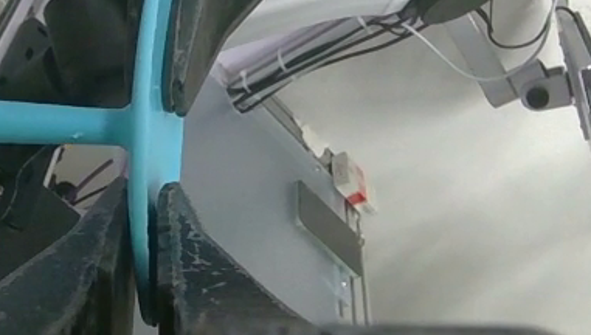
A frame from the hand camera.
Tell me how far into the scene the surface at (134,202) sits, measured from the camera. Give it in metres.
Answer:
approximately 0.124 m
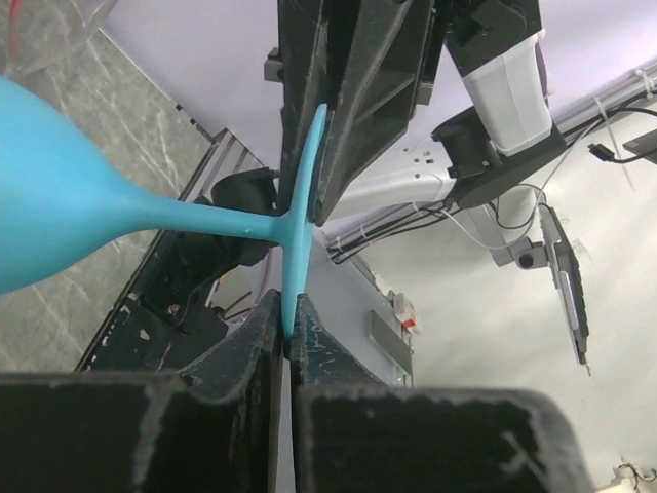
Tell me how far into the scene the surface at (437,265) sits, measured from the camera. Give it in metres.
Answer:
approximately 1.097 m
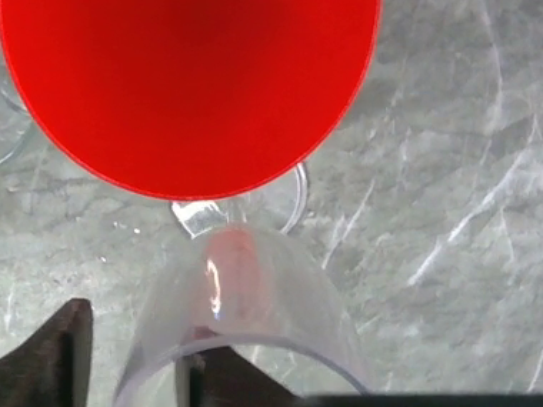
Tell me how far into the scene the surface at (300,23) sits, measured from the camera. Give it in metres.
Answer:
approximately 0.149 m
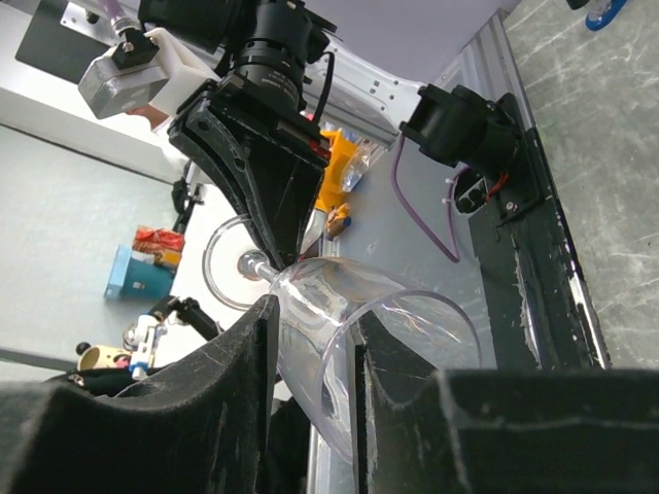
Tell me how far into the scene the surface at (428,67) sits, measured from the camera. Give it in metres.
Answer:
approximately 0.812 m
